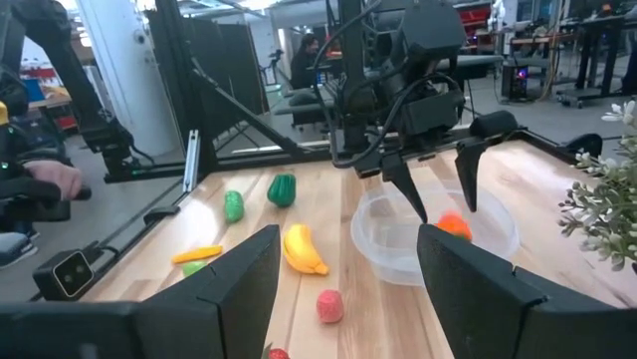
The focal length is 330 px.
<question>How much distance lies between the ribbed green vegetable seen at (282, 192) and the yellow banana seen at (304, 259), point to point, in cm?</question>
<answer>18.8cm or so.</answer>
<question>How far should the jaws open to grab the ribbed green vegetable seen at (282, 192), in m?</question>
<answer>Somewhere near 0.043m.</answer>
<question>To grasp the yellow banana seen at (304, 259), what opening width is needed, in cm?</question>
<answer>Close to 3.5cm.</answer>
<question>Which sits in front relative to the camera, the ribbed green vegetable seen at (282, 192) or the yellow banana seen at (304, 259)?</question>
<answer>Going with the yellow banana.</answer>
